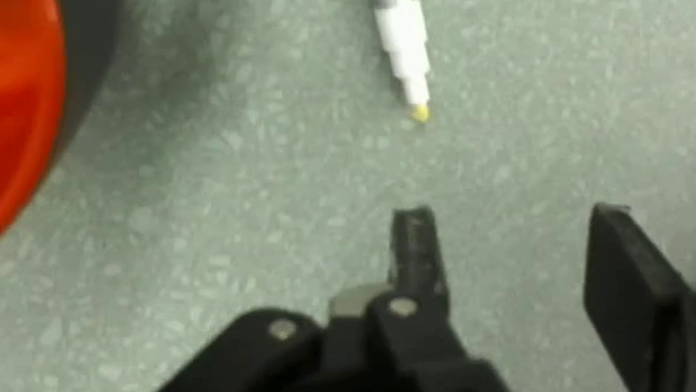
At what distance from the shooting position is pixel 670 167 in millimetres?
219

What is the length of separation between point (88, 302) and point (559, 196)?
0.132 metres

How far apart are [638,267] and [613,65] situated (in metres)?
0.078

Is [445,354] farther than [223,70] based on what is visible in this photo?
No

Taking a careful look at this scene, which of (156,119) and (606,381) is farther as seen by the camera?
(606,381)

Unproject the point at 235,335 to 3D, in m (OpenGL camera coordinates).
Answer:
(-0.016, -0.020, -0.120)

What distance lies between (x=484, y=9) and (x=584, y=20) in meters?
0.025

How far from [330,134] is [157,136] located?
0.145 ft

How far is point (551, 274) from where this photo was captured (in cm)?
23.1

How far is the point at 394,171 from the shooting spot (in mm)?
217

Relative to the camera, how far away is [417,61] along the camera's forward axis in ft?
0.656

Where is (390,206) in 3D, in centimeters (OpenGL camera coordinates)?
(1.1, -0.3, -22.1)

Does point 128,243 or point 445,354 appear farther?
point 128,243

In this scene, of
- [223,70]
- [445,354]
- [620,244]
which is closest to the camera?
[445,354]

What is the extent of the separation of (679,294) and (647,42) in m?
0.093

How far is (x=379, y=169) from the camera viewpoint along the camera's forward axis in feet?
0.711

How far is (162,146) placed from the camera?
21.2 cm

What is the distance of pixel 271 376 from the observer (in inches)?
4.32

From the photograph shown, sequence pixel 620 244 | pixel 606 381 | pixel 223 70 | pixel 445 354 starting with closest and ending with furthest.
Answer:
1. pixel 445 354
2. pixel 620 244
3. pixel 223 70
4. pixel 606 381

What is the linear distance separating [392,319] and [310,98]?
96mm

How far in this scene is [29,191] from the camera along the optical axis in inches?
4.80

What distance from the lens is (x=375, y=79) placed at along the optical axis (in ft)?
0.678

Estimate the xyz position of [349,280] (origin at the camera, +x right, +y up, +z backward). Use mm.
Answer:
(1, -23, -230)
